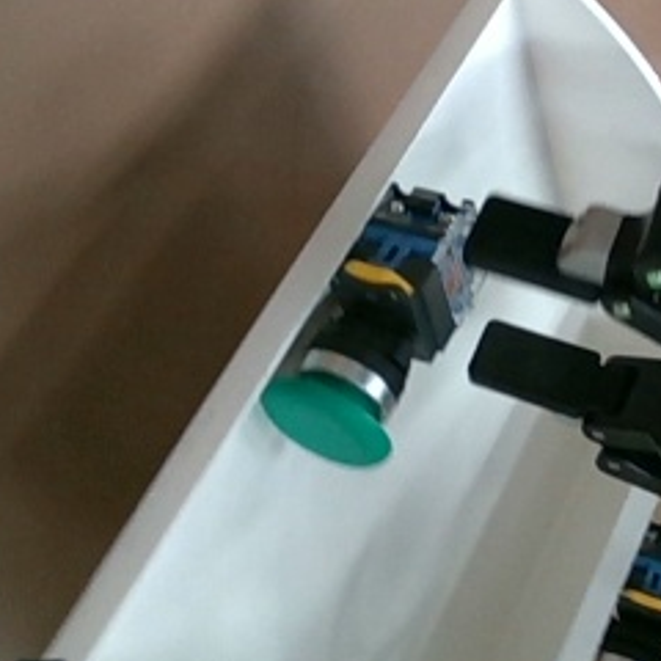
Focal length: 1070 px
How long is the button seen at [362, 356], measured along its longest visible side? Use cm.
~8.4 centimetres

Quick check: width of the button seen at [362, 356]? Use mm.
~37 millimetres

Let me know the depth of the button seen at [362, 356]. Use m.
~0.292 metres

